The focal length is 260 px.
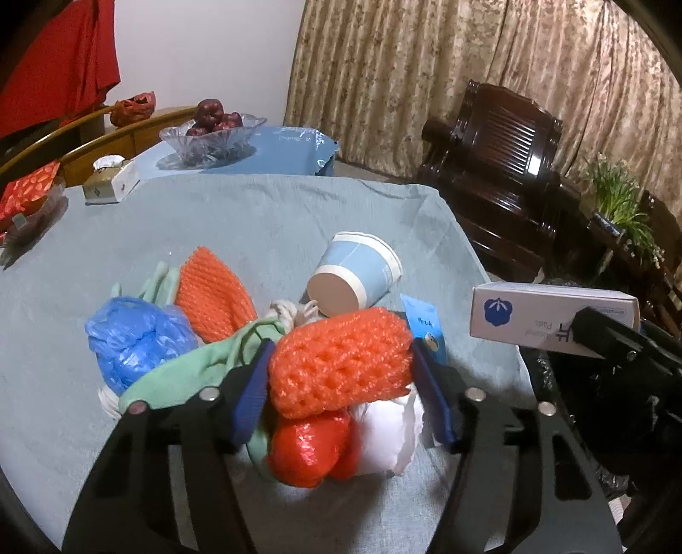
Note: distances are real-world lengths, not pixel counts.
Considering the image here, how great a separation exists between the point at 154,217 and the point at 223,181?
13.3cm

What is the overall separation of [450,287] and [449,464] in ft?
0.626

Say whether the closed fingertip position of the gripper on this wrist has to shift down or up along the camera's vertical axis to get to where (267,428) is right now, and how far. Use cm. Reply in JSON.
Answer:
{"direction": "down", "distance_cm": 4.9}

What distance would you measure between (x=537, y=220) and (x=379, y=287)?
1.225 m

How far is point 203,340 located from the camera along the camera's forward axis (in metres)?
0.193

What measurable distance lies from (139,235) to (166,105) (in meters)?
1.565

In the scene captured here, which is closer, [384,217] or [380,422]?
[380,422]

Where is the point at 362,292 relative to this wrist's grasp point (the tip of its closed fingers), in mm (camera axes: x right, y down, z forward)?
(16, -25, 78)

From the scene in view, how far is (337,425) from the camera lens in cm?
12.7

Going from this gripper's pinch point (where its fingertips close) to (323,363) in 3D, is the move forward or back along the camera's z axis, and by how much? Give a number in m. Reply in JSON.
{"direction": "back", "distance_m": 0.030}

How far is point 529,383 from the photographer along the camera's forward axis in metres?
0.181

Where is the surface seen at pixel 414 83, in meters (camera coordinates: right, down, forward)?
(0.542, -1.492, 1.523)

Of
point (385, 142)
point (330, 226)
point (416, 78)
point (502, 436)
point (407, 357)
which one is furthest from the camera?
point (385, 142)

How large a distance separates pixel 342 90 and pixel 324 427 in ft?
7.678

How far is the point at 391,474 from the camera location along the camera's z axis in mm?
139

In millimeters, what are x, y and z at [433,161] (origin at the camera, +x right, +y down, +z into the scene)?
(443, -586, 1148)

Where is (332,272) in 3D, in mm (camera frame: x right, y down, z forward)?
(-8, -6, 204)

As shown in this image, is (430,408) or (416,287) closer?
(430,408)

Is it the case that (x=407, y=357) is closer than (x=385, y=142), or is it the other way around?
(x=407, y=357)

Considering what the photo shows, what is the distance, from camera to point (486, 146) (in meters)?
1.348

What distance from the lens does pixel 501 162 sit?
1331 mm

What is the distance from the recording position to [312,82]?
1836mm

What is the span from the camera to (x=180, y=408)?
63mm

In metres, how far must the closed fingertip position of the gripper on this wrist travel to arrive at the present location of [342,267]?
0.091

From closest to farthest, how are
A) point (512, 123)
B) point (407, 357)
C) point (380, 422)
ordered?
point (407, 357)
point (380, 422)
point (512, 123)

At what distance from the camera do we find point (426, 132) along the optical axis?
3.425 feet

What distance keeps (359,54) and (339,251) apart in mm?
2204
